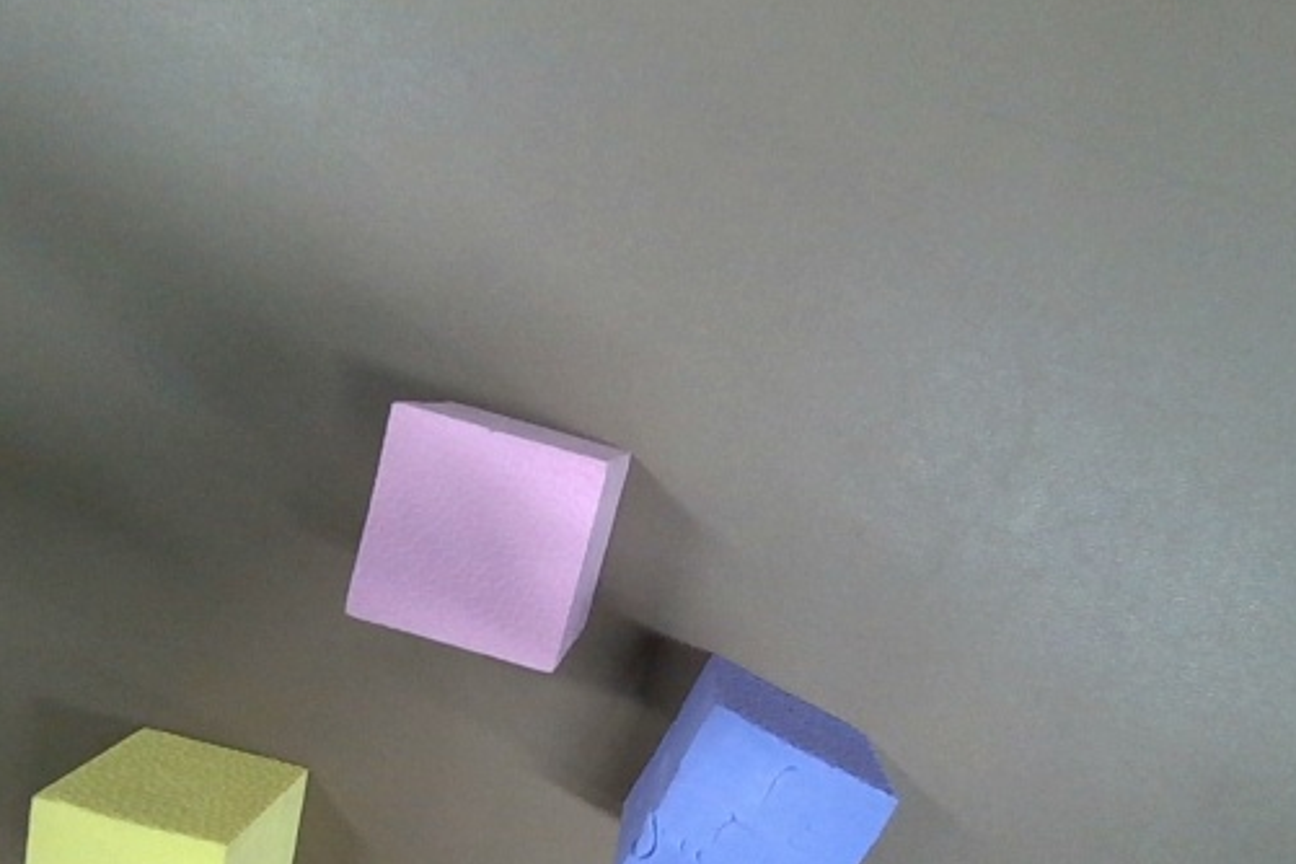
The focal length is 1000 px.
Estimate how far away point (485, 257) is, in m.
0.313
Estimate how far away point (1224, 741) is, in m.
0.329
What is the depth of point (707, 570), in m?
0.328
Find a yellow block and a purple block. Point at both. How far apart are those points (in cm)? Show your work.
Yellow block: at (161, 844), depth ≈ 29.0 cm
Purple block: at (490, 521), depth ≈ 26.4 cm
Difference across the image ≈ 13.7 cm
Depth difference = 29.0 − 26.4 = 2.6 cm
Distance = √(difference across the image² + depth difference²) = √(13.7² + 2.6²) = 13.9 cm
